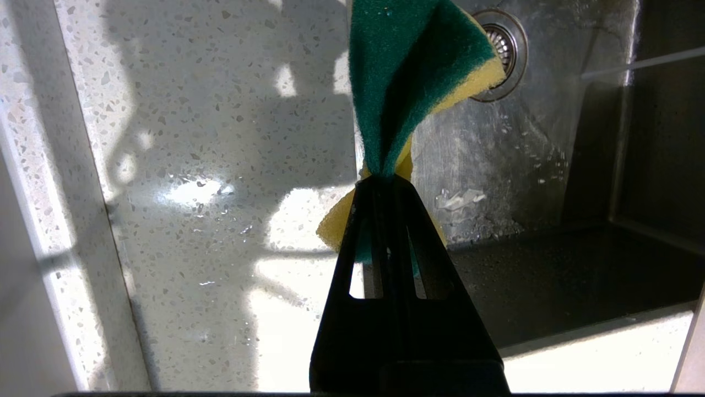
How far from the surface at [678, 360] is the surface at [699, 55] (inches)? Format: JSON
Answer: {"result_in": 14.6}
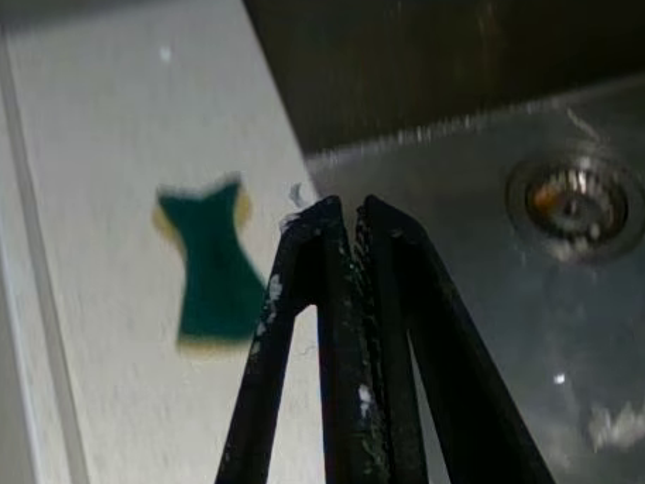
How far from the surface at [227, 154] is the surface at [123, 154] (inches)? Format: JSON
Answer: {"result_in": 2.4}
